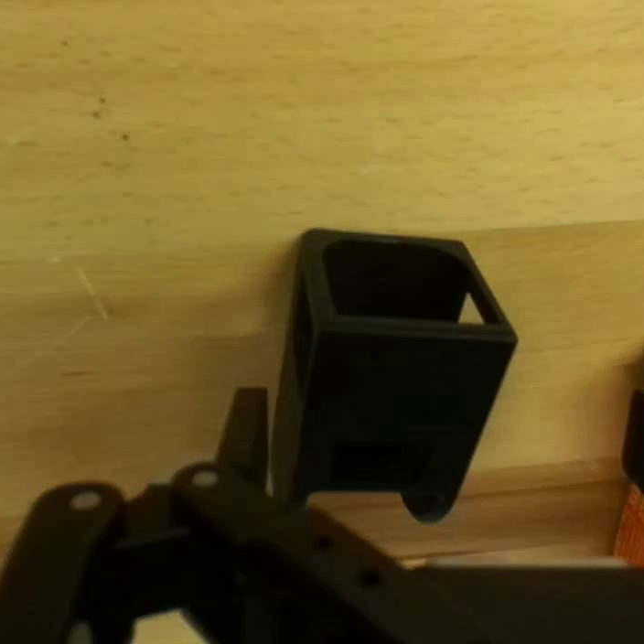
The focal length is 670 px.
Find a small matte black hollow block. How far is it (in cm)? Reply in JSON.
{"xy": [391, 375], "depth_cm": 14.9}
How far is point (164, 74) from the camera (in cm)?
14.9
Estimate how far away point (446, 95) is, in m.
0.16
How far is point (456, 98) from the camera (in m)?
0.16
